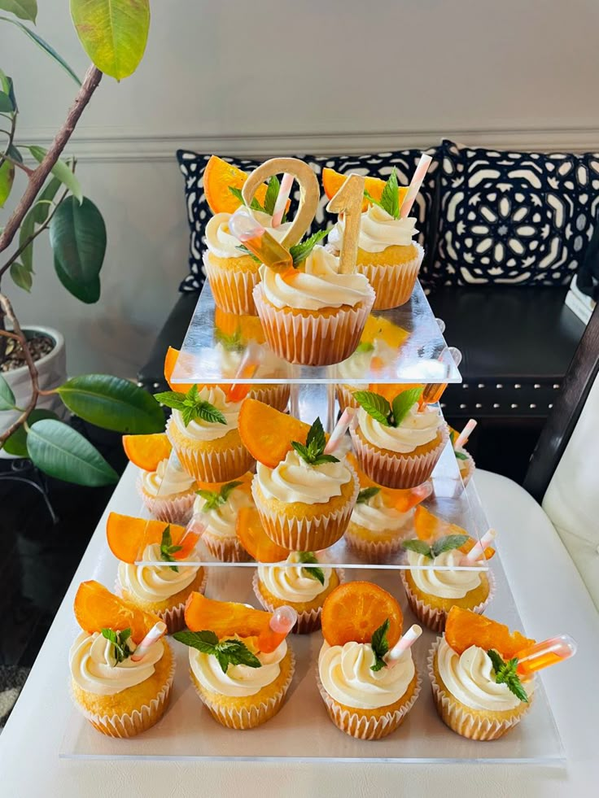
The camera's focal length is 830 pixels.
Work out how far the white frosting swirl at column 315, row 284 is from the camera's viewpoint.
A. 2.06 m B. 1.01 m C. 0.24 m D. 0.50 m
D
i need the depth for the orange slice at column 482, row 634
A. 0.54 m B. 0.76 m
A
closest to cam between the candied orange wedge at column 231, row 621 and the point at column 596, row 441?
A. the point at column 596, row 441 B. the candied orange wedge at column 231, row 621
B
Does the cupcake at column 365, row 661 fall at a range of less than 0.2 m from the camera?
A. Yes B. No
B
